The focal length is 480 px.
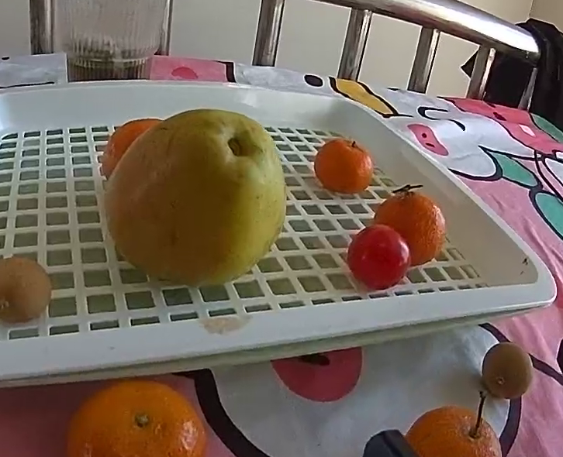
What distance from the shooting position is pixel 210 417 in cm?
15.9

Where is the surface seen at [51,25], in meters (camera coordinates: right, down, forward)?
(-0.256, -0.255, 0.488)

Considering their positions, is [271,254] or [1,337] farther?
[271,254]

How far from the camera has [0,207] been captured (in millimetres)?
213

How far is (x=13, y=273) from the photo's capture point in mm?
149

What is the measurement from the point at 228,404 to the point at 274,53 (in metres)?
0.54

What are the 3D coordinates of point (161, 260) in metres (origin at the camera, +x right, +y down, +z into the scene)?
(-0.044, 0.012, 0.172)

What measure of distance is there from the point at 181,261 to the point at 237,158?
0.04 meters

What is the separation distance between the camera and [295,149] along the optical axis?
34.3cm

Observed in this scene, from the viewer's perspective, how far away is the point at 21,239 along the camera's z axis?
19.7cm

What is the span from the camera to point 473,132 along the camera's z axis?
0.55 m

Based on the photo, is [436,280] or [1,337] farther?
[436,280]

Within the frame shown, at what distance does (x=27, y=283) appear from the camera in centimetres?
15.0

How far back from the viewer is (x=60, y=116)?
0.997ft

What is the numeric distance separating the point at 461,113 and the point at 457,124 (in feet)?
0.29

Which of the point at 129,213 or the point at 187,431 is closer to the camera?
the point at 187,431

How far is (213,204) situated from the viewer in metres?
0.16

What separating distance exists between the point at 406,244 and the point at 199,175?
0.12 metres

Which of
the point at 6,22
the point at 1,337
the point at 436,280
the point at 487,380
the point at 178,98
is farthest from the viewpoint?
the point at 6,22

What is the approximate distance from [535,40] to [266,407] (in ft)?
2.85

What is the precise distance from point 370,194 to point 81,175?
181 mm

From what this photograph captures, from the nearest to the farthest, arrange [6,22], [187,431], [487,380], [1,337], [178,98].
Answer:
1. [187,431]
2. [1,337]
3. [487,380]
4. [178,98]
5. [6,22]

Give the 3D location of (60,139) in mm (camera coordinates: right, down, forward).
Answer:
(-141, -62, 286)
